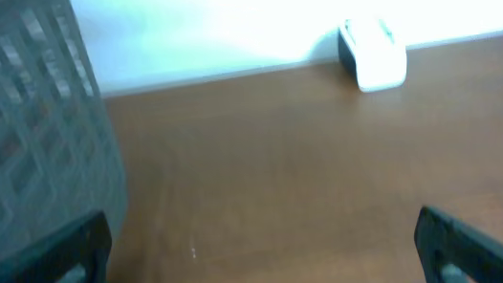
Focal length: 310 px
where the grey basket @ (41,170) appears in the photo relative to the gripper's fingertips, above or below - above
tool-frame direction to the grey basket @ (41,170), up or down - down
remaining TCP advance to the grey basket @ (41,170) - 104 millimetres
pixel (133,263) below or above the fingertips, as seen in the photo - below
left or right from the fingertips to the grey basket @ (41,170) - left
